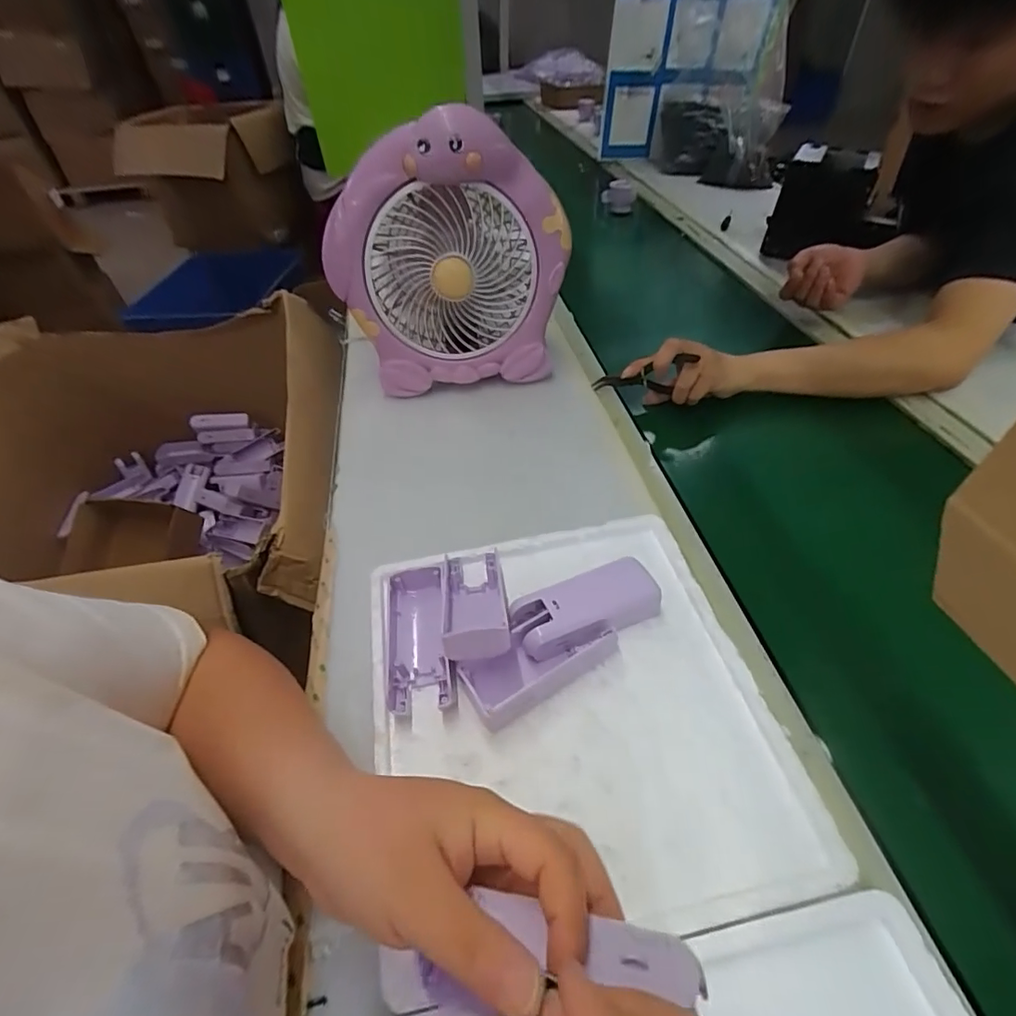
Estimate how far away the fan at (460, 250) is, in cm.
60.4
